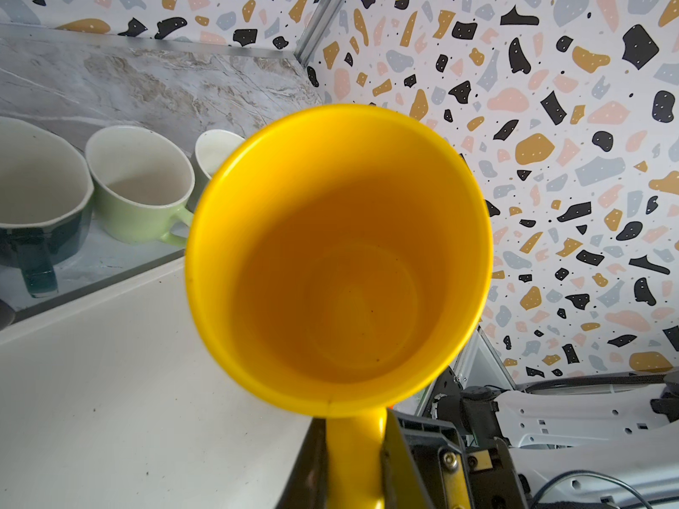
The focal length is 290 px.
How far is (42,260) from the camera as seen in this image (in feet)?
0.724

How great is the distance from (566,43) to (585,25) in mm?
29

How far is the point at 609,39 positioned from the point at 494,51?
0.174 m

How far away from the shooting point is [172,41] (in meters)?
0.511

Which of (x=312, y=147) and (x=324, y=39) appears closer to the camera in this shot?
(x=312, y=147)

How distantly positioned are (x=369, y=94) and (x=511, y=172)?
14.52 inches

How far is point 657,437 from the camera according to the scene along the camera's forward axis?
20.5cm

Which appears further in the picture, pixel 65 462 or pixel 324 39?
pixel 324 39

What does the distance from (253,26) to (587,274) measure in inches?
33.29

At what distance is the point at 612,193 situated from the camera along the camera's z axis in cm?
51.8

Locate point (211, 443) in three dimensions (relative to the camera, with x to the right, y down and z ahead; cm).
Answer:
(-13.9, 19.3, 31.4)

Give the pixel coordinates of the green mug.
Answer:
[139,185]

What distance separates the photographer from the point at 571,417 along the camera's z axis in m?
0.327

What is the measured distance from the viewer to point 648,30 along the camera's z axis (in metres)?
0.431

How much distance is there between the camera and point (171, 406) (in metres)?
0.307

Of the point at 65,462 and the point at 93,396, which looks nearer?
the point at 65,462

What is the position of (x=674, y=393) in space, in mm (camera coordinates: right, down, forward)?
(331, 128, 252)

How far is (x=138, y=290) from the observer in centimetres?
33.1
